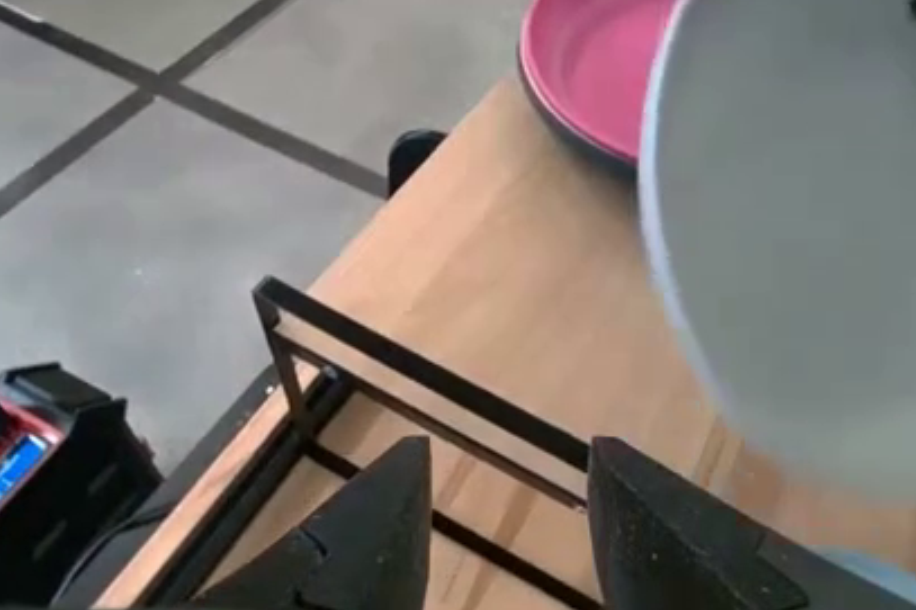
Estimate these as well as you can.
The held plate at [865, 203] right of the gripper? Yes.
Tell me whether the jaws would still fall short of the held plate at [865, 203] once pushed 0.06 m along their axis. Yes.
